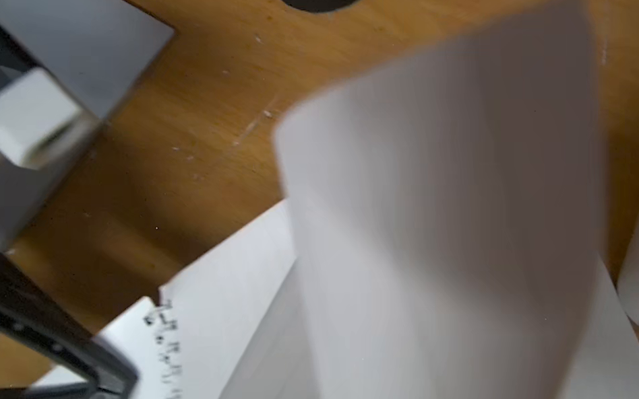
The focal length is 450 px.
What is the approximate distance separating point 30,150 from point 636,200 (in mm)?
292

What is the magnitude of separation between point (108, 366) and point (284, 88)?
177 millimetres

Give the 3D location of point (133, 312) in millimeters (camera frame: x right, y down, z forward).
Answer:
(-79, 46, 209)

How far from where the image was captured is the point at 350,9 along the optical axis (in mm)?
312

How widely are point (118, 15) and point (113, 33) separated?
0.57 inches

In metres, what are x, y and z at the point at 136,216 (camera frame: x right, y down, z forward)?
(-0.107, 0.009, 0.289)

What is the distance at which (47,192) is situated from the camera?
0.998ft

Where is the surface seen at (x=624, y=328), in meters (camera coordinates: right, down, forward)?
(0.159, 0.063, 0.218)

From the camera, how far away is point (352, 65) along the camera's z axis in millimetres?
297

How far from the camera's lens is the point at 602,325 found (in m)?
0.220

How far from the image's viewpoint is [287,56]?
0.308m

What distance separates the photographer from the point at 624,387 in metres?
0.210

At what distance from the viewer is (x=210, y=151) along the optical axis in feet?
0.965

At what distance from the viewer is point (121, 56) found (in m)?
0.328

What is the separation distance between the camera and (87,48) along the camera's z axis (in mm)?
335

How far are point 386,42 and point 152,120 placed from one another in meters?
0.160

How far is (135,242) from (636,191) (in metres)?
0.294

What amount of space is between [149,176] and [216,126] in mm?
50
